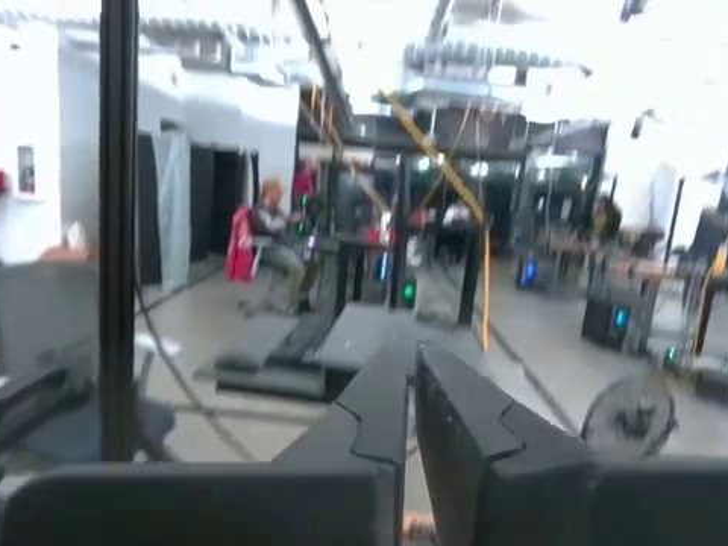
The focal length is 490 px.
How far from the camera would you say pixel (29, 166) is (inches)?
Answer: The depth is 179.0 inches.
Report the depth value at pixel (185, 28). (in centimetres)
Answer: The camera is 485.5 centimetres from pixel (185, 28).
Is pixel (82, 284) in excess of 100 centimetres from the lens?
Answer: yes
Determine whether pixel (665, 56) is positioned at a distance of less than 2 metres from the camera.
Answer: no
